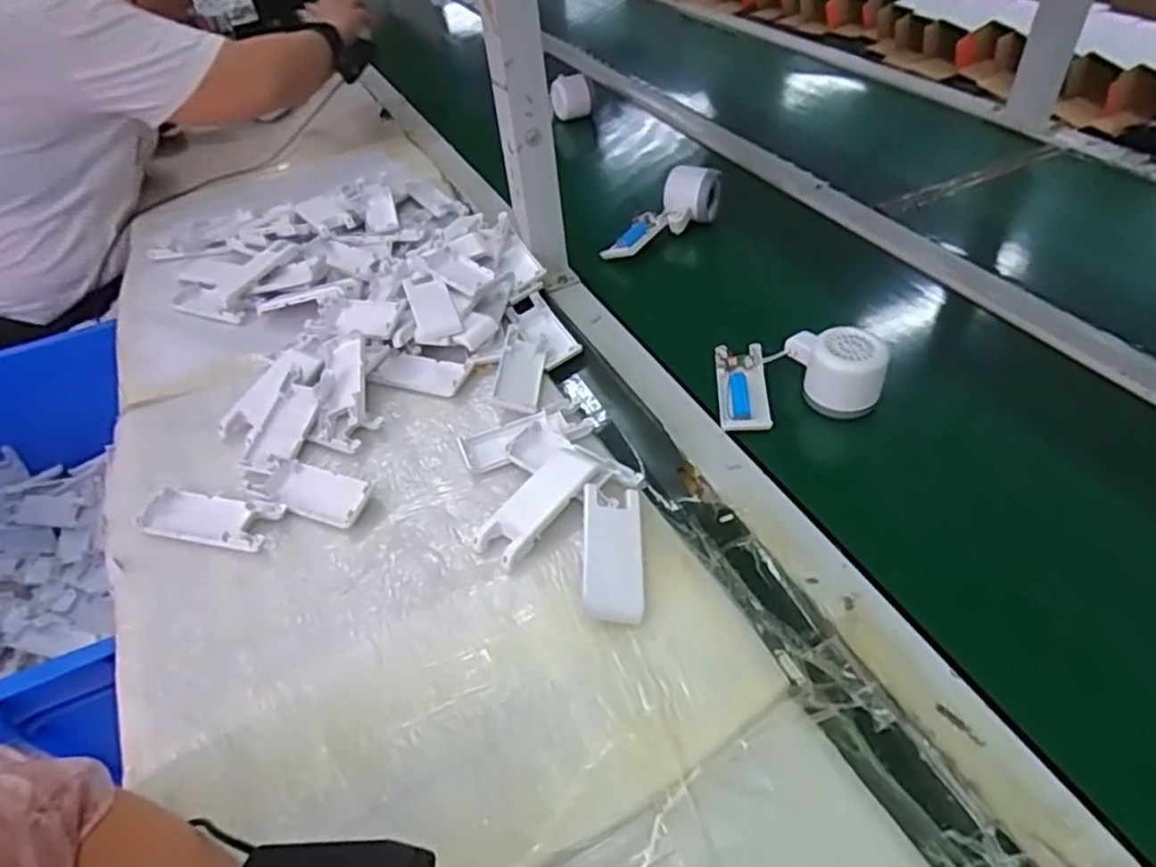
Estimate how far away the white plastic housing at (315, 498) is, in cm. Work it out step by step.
Opposite edges: (244, 469), (366, 505)
Actual size ≈ 9.6 cm
Size in pixels = √((366 − 244)² + (505 − 469)²) = 127 px
Focal length ≈ 700 px
Depth = focal length × actual size ÷ size in pixels = 700 × 9.6 ÷ 127 = 52.9 cm
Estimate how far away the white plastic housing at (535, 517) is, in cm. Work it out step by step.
Opposite edges: (570, 452), (480, 553)
Actual size ≈ 9.4 cm
Size in pixels = √((570 − 480)² + (553 − 452)²) = 135 px
Depth = focal length × actual size ÷ size in pixels = 700 × 9.4 ÷ 135 = 48.7 cm
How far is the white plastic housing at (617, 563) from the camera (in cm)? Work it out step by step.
Opposite edges: (624, 489), (623, 624)
Actual size ≈ 8.8 cm
Size in pixels = √((624 − 623)² + (624 − 489)²) = 135 px
Depth = focal length × actual size ÷ size in pixels = 700 × 8.8 ÷ 135 = 45.6 cm
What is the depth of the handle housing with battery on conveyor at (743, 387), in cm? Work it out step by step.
Opposite edges: (751, 343), (758, 431)
Actual size ≈ 7.4 cm
Size in pixels = √((758 − 751)² + (431 − 343)²) = 88 px
Depth = focal length × actual size ÷ size in pixels = 700 × 7.4 ÷ 88 = 58.9 cm
